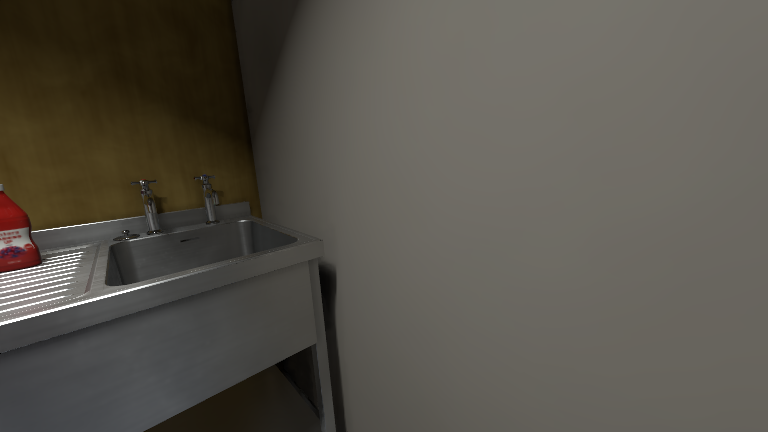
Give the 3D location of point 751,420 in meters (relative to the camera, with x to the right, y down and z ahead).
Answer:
(0.383, 0.213, 0.305)

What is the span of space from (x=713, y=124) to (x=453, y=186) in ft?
1.03

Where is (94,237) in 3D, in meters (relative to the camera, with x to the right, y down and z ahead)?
(-0.939, 0.070, 0.950)

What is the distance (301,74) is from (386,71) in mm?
367

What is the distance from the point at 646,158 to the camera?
0.33m

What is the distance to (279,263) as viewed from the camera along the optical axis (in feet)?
2.44

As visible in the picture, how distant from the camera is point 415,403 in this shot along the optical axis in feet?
2.38

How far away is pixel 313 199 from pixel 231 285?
1.160 feet

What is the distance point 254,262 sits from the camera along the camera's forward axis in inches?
27.66

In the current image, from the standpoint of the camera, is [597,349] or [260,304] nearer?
[597,349]

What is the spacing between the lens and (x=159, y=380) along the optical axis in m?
0.61

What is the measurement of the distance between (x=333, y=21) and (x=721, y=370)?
0.88 m

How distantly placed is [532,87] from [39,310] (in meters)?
0.86

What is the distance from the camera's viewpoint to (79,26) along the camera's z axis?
886 millimetres

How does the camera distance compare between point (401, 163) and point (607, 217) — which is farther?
point (401, 163)

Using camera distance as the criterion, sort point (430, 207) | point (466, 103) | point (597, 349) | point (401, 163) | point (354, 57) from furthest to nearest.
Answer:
point (354, 57) → point (401, 163) → point (430, 207) → point (466, 103) → point (597, 349)

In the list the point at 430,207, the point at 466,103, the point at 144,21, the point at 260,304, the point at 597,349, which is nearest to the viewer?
the point at 597,349

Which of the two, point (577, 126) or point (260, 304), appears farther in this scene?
point (260, 304)

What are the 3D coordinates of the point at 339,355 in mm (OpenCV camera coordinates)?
(-150, 471, 988)

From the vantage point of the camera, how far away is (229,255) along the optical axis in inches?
45.01

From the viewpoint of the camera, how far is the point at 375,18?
59.6 centimetres

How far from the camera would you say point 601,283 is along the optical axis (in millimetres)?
383

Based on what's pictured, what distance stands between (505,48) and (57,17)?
1.26 metres
